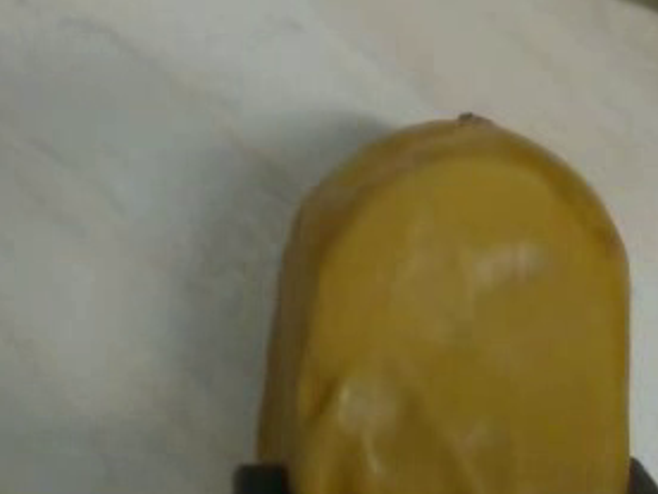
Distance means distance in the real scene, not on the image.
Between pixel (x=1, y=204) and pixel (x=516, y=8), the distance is 0.082 metres.
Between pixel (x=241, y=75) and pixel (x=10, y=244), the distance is 0.043 metres.
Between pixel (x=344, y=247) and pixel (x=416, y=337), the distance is 0.014 metres.
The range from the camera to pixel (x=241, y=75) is 0.218 metres.
